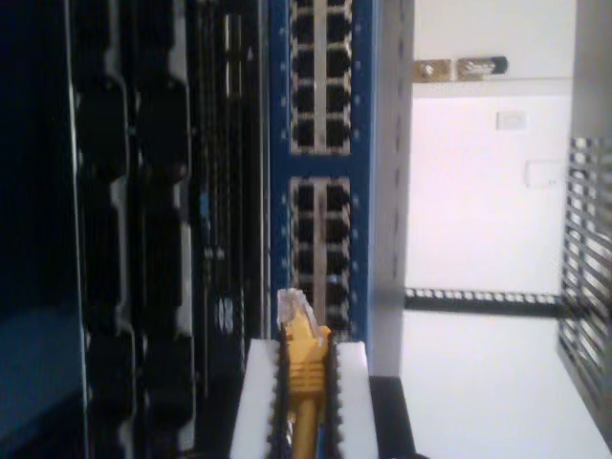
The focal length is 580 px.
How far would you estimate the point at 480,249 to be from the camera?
203.0 centimetres

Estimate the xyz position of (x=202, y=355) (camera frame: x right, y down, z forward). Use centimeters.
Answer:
(-4.9, 5.6, 25.7)

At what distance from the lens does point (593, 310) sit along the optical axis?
18.99 inches

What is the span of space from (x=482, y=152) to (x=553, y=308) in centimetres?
141.0

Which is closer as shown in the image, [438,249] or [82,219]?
[82,219]

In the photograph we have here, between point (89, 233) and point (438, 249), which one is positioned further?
point (438, 249)

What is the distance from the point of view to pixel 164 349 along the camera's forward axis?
0.848ft

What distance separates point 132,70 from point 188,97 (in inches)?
1.04

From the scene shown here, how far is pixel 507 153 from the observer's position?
2.189 metres

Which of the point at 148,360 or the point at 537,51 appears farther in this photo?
the point at 537,51

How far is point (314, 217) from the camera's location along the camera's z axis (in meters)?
0.249

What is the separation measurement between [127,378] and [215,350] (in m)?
0.045

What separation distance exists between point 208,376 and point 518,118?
7.443ft

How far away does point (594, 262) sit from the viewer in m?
0.485

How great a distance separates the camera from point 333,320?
0.834ft

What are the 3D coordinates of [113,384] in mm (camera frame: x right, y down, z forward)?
(-91, 72, 266)

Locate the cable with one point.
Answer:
(303, 359)

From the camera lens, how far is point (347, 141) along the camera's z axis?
0.793 feet
